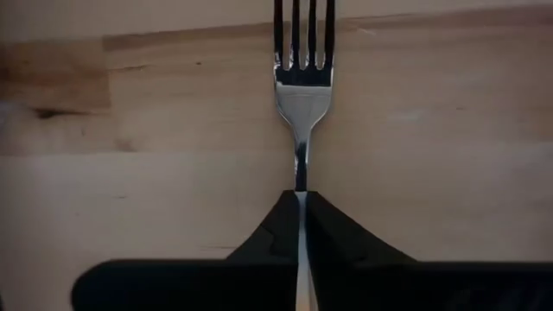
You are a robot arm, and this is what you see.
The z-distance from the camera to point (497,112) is 9.5 centimeters.
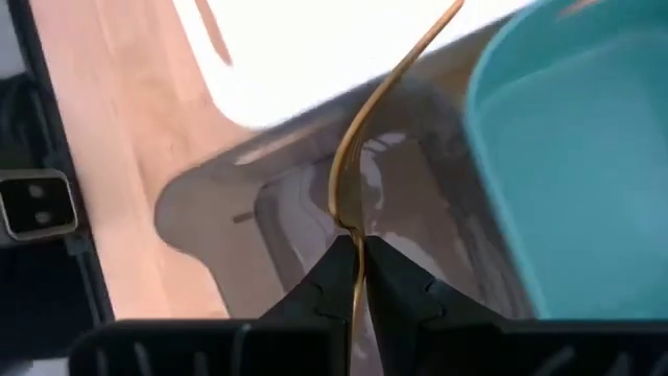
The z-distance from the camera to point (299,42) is 21.5 centimeters.
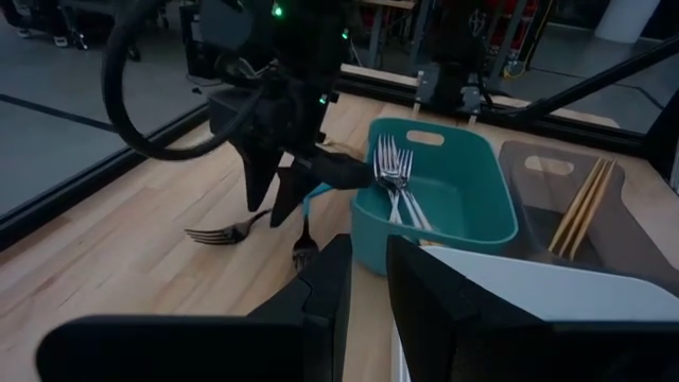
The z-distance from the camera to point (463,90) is 65.3 centimeters.
